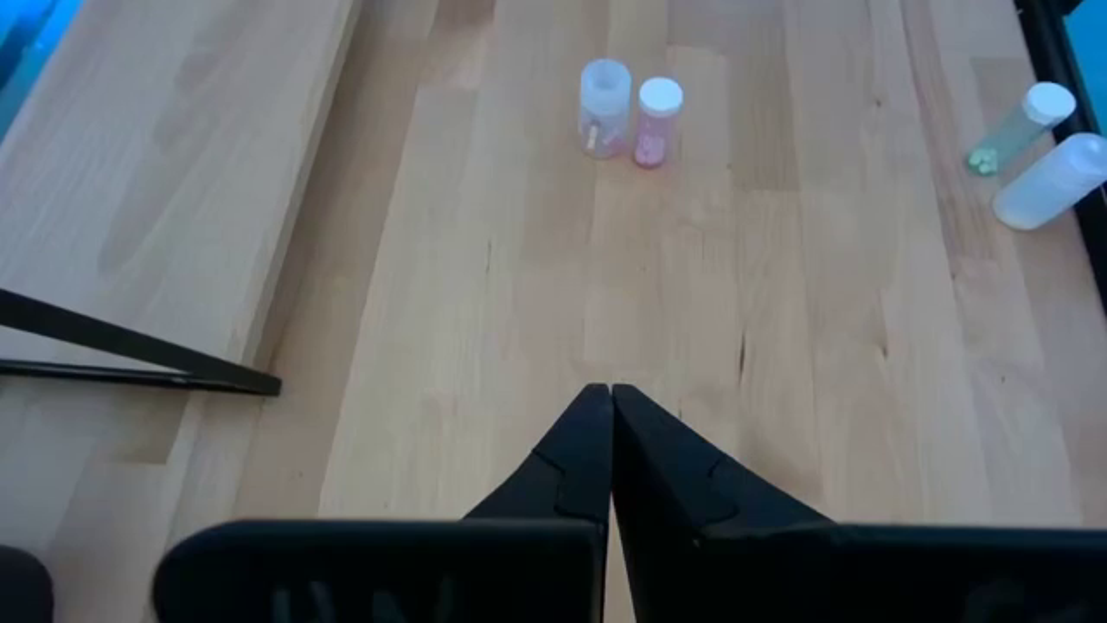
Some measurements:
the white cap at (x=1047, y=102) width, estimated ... 0.03 metres
